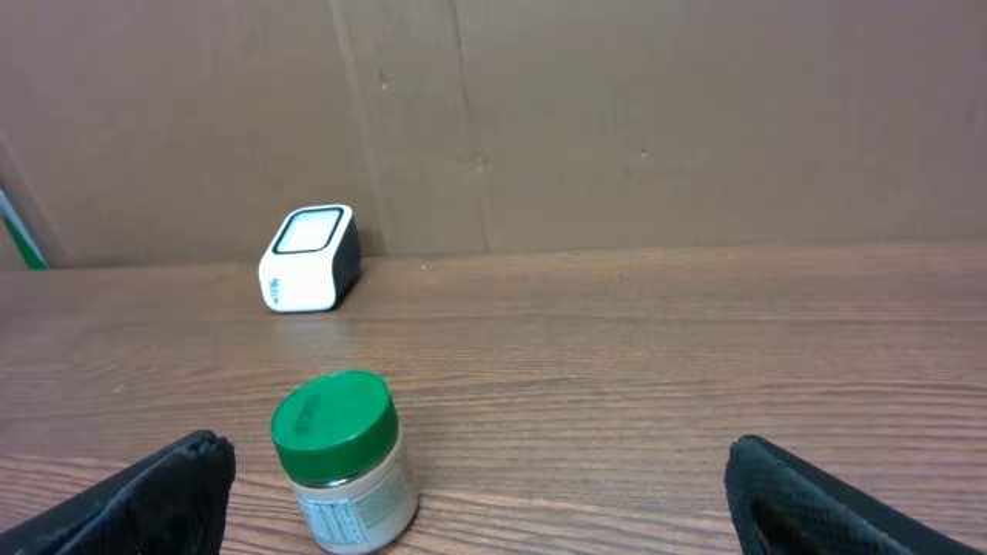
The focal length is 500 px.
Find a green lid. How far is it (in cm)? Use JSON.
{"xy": [333, 423], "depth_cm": 26.3}
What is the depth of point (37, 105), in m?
0.740
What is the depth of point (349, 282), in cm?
63.0
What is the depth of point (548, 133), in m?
0.577
